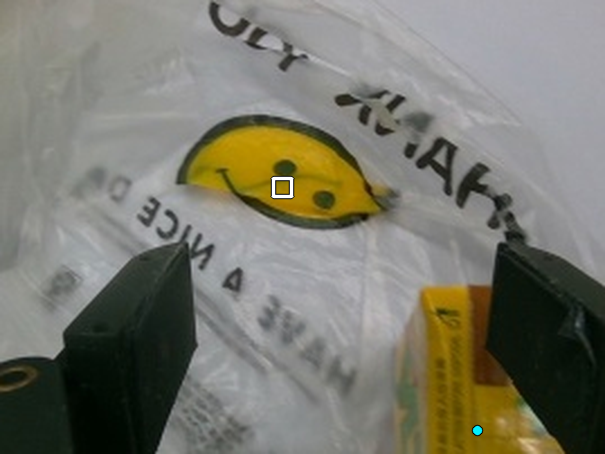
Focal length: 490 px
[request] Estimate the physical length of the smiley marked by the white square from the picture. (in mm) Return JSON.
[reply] {"result_mm": 105}
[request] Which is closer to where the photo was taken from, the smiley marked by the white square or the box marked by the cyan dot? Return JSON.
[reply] {"result": "box"}
